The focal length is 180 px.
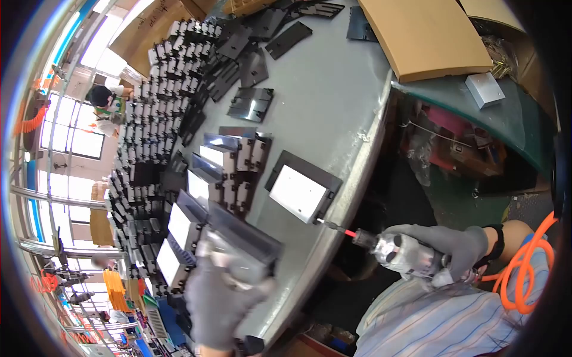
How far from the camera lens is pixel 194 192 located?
1.073 ft

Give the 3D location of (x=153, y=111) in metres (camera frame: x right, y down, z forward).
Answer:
(-0.461, -0.233, 0.484)

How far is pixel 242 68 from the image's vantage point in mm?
447

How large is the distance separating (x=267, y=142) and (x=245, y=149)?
0.187 ft

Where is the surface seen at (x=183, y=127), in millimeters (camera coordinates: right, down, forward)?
(-374, -182, 573)

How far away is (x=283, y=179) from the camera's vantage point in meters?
0.31

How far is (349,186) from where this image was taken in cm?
29.2

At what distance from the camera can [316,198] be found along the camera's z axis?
272mm

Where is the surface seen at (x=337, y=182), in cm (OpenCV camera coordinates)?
(8.3, 0.8, 28.9)

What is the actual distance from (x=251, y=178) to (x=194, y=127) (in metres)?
0.32

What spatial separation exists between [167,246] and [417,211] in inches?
25.26

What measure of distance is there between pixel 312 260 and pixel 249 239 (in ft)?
0.51

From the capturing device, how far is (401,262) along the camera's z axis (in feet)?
0.48

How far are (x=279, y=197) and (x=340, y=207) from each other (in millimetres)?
105

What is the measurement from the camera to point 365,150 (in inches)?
11.21

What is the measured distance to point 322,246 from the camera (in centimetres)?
30.3

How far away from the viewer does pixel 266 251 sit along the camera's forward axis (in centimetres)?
19.8
